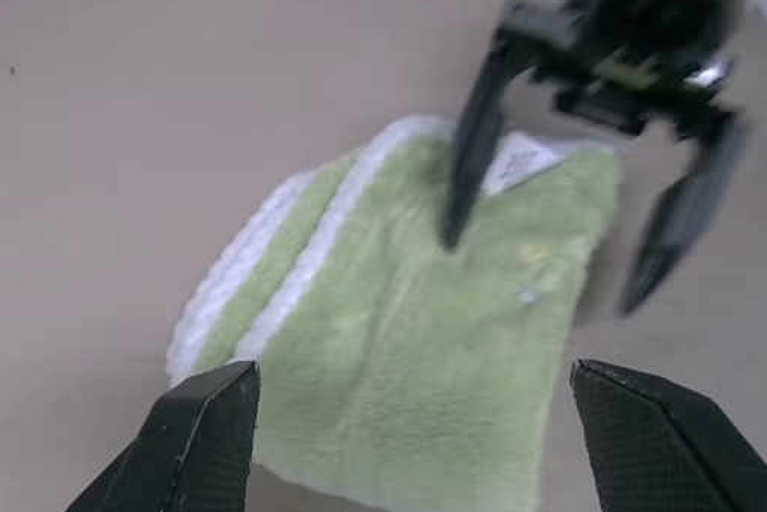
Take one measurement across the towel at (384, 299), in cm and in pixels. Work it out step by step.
Actual size ≈ 13.2 cm
Edge pixels: (221, 256), (563, 346)
Size in pixels = √((563 - 221)² + (346 - 256)²) = 354 px
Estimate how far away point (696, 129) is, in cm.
19.6
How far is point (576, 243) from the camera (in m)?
0.211
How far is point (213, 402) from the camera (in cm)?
8.0
